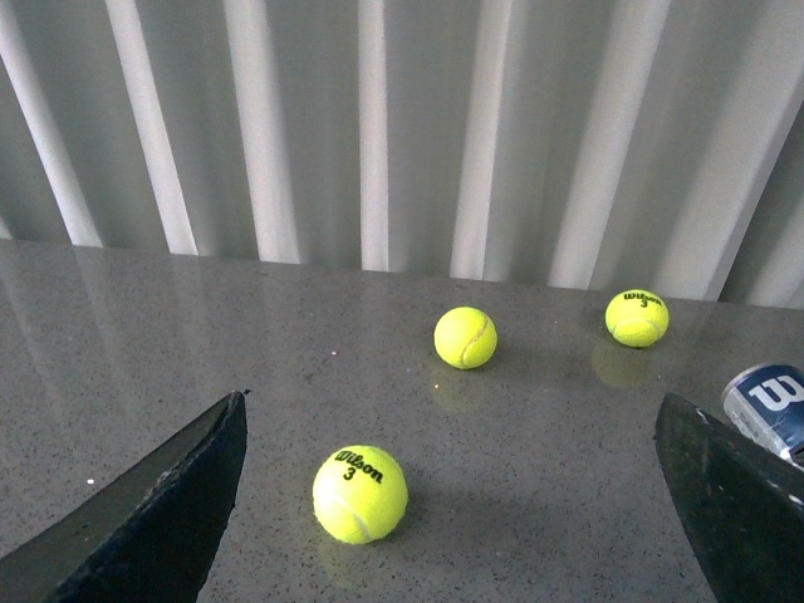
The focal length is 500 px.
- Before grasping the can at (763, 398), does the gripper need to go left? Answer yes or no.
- no
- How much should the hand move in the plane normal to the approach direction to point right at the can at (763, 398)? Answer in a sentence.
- The in-plane displacement from the gripper axis to the can at (763, 398) amounts to 25 cm right and 16 cm down.
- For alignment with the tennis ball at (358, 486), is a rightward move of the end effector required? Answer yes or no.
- no
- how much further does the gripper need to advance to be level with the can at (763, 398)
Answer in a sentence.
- The forward offset of the can at (763, 398) from the gripper's fingertips along the gripper's axis is 19 cm.
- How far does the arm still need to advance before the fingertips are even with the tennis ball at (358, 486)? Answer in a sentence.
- Along where the gripper points, the separation between its tips and the tennis ball at (358, 486) is 16 cm.
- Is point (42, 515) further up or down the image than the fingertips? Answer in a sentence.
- In the image, point (42, 515) appears further down.
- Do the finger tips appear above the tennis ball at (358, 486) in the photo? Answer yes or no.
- Yes.
